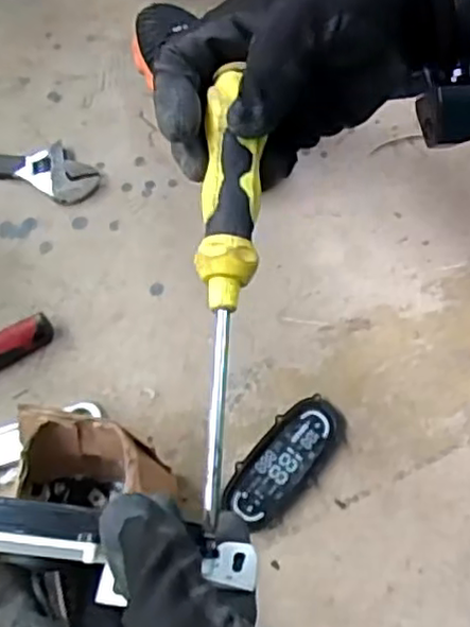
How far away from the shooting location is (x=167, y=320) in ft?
2.262

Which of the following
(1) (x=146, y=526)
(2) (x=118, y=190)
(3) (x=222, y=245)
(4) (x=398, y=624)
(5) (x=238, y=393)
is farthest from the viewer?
(2) (x=118, y=190)

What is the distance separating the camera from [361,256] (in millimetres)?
705

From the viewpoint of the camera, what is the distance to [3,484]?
0.662 meters

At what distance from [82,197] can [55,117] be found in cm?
12.9

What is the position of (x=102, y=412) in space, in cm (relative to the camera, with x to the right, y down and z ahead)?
(-11.8, 8.6, 67.1)

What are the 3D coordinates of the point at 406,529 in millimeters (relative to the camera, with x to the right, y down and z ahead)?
(147, 181, 602)

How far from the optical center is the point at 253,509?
623 mm

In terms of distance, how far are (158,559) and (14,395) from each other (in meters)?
0.492

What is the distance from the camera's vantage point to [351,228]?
2.349ft

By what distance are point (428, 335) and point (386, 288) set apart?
0.212 ft

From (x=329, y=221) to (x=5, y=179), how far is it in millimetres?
362

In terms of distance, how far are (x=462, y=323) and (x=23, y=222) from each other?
47.4 cm

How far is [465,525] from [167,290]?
0.354 metres

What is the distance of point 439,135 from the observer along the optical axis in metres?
0.331

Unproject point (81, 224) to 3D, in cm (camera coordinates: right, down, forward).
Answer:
(-16.3, -9.8, 75.5)

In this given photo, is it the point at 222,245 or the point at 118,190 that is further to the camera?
the point at 118,190

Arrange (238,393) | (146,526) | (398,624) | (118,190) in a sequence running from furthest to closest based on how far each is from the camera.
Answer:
(118,190) > (238,393) > (398,624) > (146,526)

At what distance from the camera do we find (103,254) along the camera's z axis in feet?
2.432

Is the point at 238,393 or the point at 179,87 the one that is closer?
the point at 179,87

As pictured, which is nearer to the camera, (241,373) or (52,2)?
(241,373)

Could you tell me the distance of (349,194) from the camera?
0.730 metres

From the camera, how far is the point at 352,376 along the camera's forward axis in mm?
665
